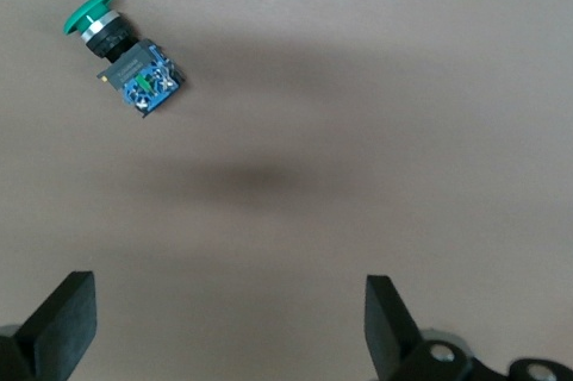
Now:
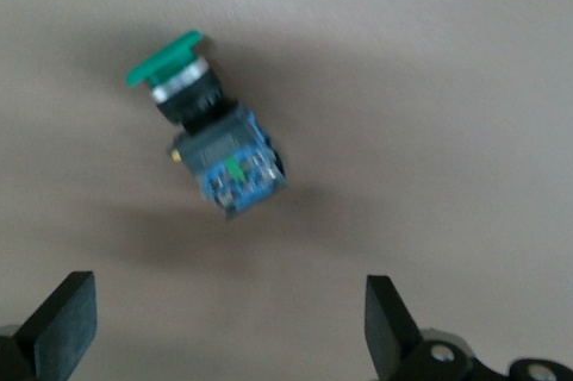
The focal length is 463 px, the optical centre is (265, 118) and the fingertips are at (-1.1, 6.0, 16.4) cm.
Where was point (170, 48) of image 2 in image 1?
[89, 2]
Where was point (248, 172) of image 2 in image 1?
[152, 83]
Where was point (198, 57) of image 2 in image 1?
[111, 10]
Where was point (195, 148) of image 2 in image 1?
[114, 71]
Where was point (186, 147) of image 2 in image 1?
[108, 71]
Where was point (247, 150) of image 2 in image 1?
[149, 68]
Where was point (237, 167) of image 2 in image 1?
[145, 80]
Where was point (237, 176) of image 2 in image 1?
[146, 87]
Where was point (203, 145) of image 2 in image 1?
[119, 68]
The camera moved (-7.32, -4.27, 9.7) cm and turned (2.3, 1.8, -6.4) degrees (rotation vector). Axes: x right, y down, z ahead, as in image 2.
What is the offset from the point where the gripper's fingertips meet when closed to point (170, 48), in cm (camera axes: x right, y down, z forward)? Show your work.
In image 1: (89, 2)
Lens distortion: small
With the camera's turn undone = (89, 2) rotated by (-2.3, -1.8, 6.4) degrees = (87, 1)
Shift in x = 87 − 170 = -83 px
Pixels from centre = 87 − 265 = -178 px
Depth = (focal length × move right − pixels from centre × move ahead) ÷ shift = (463 × (-7.32) − (-178) × 9.7) ÷ (-83) = (-3389.16 − (-1726.6)) ÷ (-83) = -1662.56 ÷ (-83) = 20.0 cm
Right of the camera = (x − centre x) × depth ÷ focal length = (170 − 265) × 20.0 ÷ 463 = -4.1 cm
Down from the camera = (y − centre y) × depth ÷ focal length = (48 − 118) × 20.0 ÷ 463 = -3.0 cm
Offset = (right, down, depth) − fingertips = (-4.1, -3.0, 20.0) − (-1.1, 6.0, 16.4) = (-3.0, -9.0, 3.6) cm
Would closing now pinch that exact spot? no
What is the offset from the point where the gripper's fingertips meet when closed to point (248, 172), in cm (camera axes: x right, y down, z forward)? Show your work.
In image 1: (152, 83)
Lens distortion: small
With the camera's turn undone = (152, 83) rotated by (-2.3, -1.8, 6.4) degrees = (140, 88)
Shift in x = 140 − 248 = -108 px
Pixels from centre = 140 − 265 = -125 px
Depth = (focal length × move right − pixels from centre × move ahead) ÷ shift = (463 × (-7.32) − (-125) × 9.7) ÷ (-108) = (-3389.16 − (-1212.5)) ÷ (-108) = -2176.66 ÷ (-108) = 20.2 cm
Right of the camera = (x − centre x) × depth ÷ focal length = (248 − 265) × 20.2 ÷ 463 = -0.7 cm
Down from the camera = (y − centre y) × depth ÷ focal length = (172 − 118) × 20.2 ÷ 463 = 2.4 cm
Offset = (right, down, depth) − fingertips = (-0.7, 2.4, 20.2) − (-1.1, 6.0, 16.4) = (0.4, -3.6, 3.8) cm
Would closing now pinch that exact spot? no
